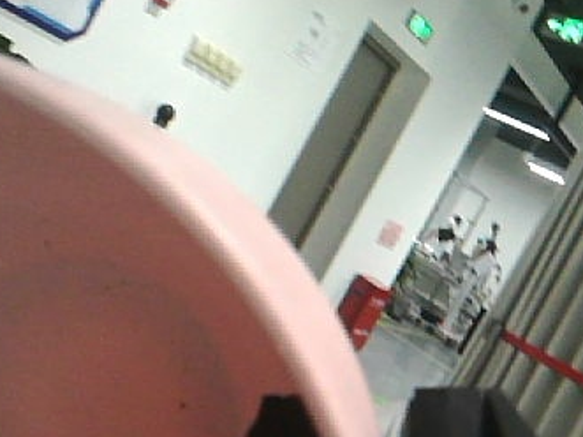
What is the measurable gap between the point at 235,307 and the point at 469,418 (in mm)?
52

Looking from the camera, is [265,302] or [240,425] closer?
[265,302]

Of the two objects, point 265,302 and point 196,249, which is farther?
point 196,249

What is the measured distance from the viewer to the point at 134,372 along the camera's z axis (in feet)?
0.512

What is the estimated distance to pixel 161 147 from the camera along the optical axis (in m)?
0.104

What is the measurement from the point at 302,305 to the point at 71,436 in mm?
77

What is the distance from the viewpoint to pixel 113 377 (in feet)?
0.515

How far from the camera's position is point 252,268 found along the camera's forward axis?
0.092 metres

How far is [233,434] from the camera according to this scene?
15.3 cm

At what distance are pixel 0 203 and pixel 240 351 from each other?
0.150ft

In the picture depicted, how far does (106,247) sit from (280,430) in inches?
2.44

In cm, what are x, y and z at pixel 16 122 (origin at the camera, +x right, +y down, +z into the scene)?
(-4.0, -1.4, 13.0)

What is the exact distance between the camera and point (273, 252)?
0.105 m

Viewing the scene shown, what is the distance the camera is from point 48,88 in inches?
3.95

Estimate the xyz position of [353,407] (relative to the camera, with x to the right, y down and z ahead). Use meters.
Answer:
(0.007, 0.021, 0.098)

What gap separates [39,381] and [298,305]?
0.254 ft

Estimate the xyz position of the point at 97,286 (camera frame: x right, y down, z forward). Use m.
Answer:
(-0.034, 0.012, 0.155)

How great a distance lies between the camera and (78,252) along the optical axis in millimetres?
153

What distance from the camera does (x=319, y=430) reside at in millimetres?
92

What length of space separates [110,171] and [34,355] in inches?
1.65
